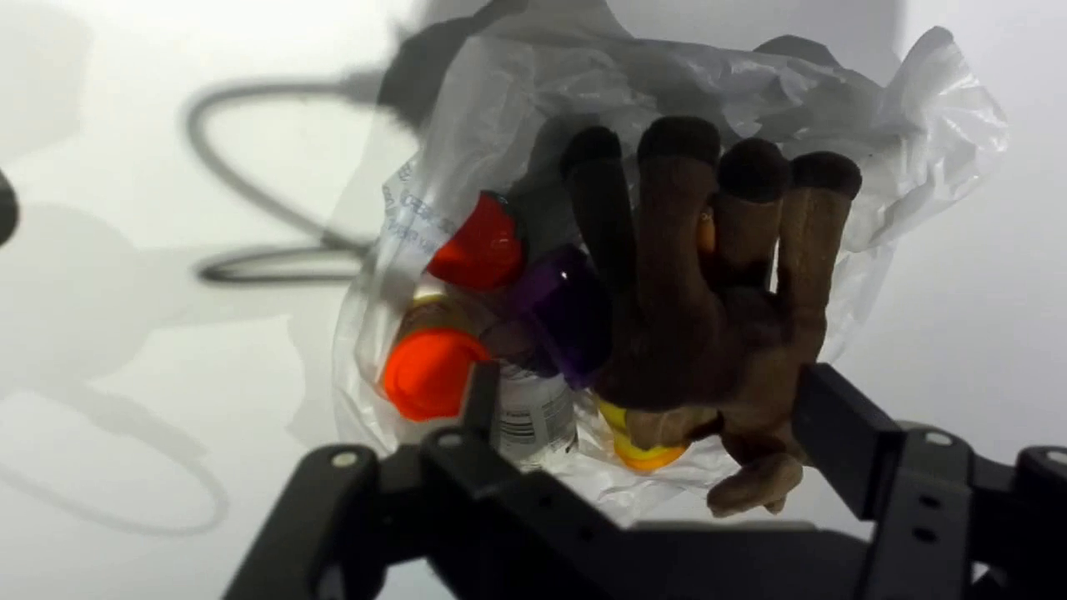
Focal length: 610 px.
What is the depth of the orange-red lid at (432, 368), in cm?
30.2
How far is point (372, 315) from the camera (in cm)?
27.5
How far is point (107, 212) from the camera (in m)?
0.275
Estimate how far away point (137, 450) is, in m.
0.335
